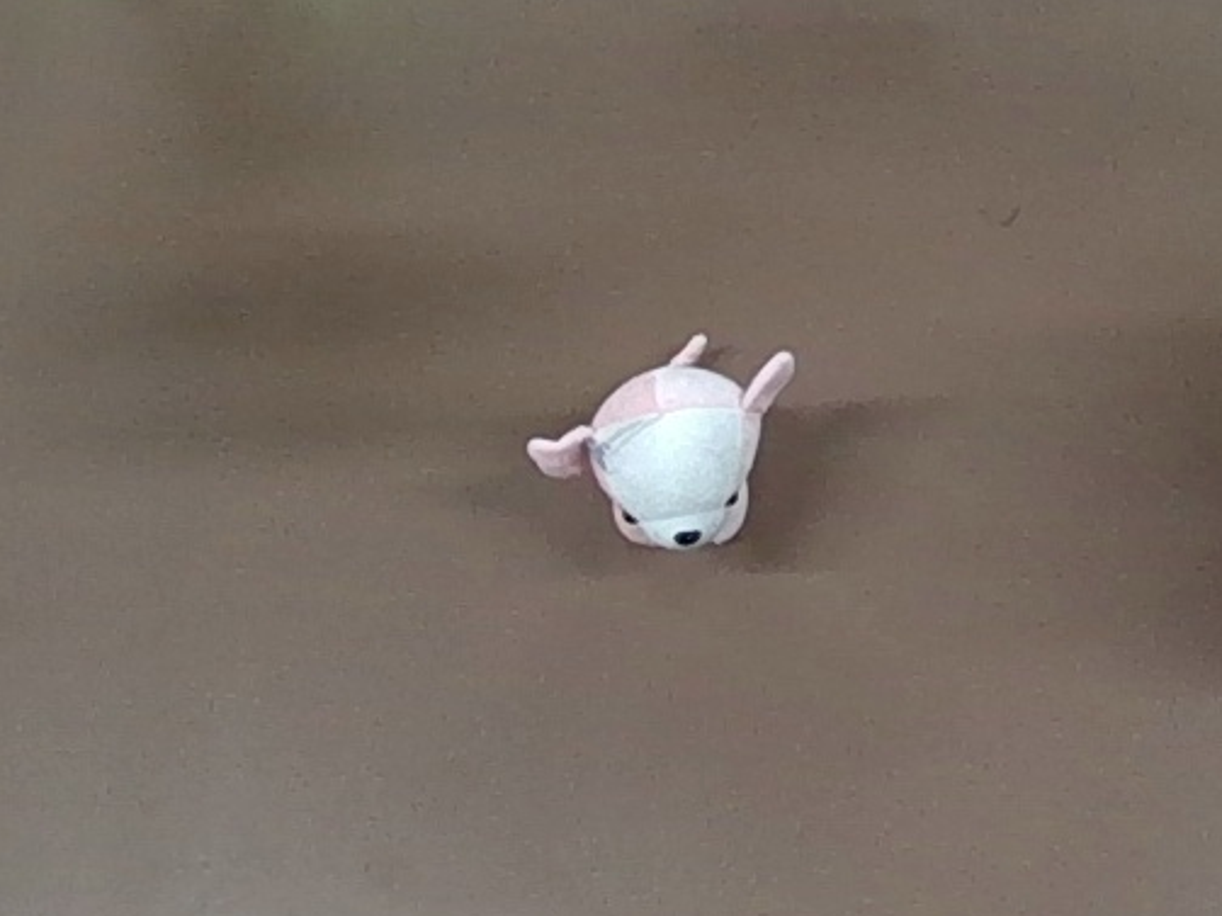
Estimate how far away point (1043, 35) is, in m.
1.25
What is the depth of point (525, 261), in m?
1.19
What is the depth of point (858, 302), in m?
1.17
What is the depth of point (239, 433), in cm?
114.9
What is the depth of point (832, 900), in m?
1.03
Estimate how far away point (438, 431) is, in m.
1.15
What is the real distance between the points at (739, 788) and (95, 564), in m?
0.48
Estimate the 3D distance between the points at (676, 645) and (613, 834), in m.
0.13
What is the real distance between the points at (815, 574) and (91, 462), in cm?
52.4
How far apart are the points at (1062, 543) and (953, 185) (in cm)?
28.9
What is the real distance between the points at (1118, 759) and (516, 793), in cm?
39.7
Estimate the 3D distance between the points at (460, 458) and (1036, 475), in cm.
40.8
